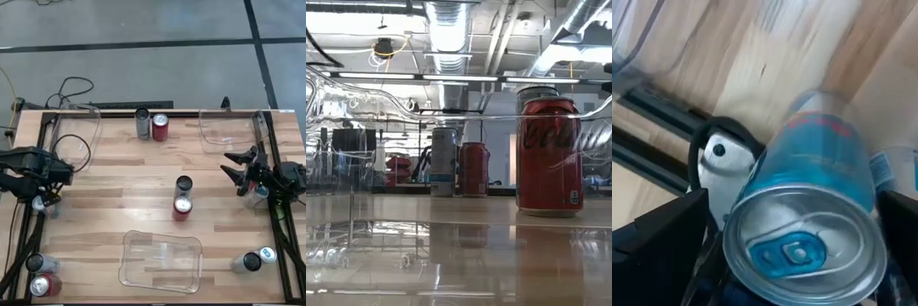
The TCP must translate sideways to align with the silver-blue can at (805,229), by 0.1 centimetres right.
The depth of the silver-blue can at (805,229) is 8.5 centimetres.
